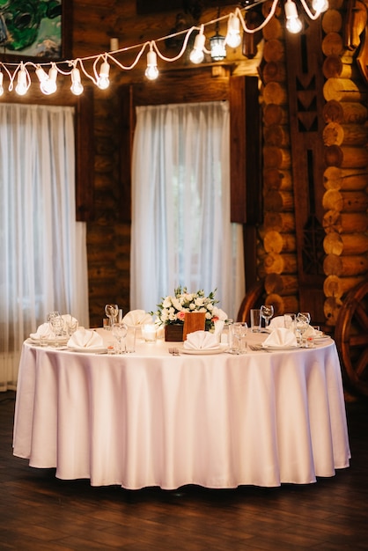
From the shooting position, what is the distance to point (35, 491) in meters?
4.92

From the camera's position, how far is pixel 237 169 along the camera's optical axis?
791 cm

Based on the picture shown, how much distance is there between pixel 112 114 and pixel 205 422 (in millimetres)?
4640

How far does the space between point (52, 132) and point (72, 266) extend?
1.22 metres

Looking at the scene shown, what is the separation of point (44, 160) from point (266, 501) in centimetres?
447

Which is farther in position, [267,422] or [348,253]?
[348,253]

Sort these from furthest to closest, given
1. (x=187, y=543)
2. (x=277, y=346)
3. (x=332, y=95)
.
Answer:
(x=332, y=95) → (x=277, y=346) → (x=187, y=543)

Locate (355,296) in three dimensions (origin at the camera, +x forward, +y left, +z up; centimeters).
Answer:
(695, -130, -16)

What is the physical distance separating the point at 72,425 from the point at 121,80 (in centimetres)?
454

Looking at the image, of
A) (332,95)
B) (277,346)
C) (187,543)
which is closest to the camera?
(187,543)

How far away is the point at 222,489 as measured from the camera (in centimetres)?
488

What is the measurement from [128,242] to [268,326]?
339 cm

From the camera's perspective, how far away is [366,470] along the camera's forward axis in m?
5.27

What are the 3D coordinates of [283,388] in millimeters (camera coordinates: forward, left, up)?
(4824, -522, -596)

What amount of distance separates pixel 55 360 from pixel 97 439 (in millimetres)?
501

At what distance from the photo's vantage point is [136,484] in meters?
4.67

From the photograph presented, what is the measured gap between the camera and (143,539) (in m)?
4.13

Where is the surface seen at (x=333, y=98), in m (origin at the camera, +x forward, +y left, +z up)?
(6.91, -1.13, 1.34)

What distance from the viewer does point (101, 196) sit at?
8703mm

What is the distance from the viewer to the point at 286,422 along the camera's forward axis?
4824 mm

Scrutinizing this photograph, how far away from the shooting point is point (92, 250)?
8695 mm

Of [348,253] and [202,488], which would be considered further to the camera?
[348,253]

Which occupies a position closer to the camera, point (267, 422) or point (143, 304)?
point (267, 422)
